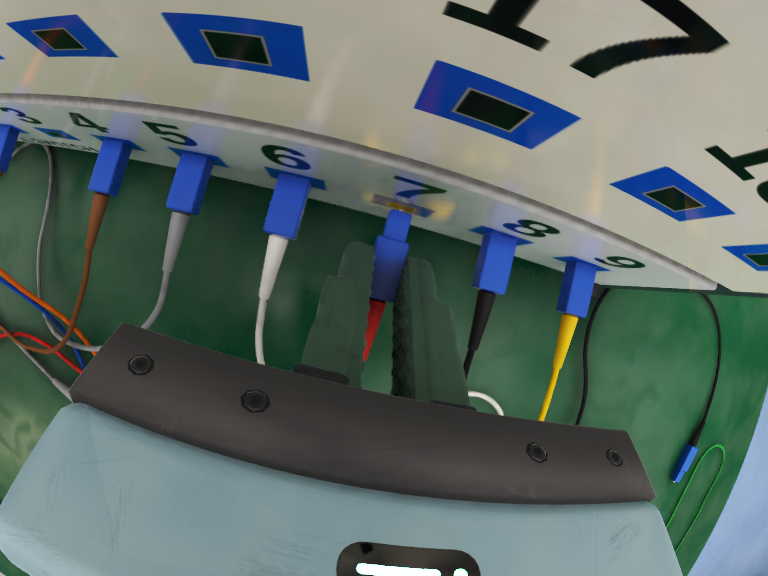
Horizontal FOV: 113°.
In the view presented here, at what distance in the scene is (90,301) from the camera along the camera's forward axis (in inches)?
7.87

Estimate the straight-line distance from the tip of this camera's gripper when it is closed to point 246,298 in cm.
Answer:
10.0

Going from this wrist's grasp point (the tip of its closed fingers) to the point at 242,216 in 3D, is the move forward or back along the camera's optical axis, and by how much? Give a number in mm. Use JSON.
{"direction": "forward", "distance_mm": 58}

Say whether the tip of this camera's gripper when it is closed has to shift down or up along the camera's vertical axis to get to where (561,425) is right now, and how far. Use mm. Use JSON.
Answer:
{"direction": "down", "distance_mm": 35}

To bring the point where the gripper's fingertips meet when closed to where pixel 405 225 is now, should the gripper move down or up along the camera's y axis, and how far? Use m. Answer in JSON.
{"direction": "up", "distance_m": 0.018}

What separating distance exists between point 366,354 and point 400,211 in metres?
0.058

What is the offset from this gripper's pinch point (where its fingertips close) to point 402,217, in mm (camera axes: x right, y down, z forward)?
(7, -21, -3)

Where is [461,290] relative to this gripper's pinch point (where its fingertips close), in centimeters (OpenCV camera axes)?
(4.6, 0.8, 7.4)

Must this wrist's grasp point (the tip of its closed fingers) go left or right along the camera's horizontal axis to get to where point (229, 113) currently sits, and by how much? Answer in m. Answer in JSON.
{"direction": "left", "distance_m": 0.040}

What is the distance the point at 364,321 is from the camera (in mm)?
105

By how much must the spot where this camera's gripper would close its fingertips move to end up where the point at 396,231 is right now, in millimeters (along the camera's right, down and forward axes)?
(5, -16, -3)

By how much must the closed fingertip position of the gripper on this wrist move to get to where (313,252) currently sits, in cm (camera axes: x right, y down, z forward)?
(-4.0, -1.4, 6.3)

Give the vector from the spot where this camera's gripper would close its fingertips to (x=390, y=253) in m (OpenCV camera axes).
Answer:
(0.002, -0.007, -0.004)

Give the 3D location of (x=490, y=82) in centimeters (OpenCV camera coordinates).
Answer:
(1.6, -3.0, 5.0)

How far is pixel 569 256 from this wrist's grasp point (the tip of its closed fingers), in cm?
8.1

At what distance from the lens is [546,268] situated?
232mm

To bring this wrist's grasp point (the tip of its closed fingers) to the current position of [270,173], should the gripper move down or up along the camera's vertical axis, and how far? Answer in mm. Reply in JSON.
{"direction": "up", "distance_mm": 40}

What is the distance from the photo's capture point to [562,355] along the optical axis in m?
0.161
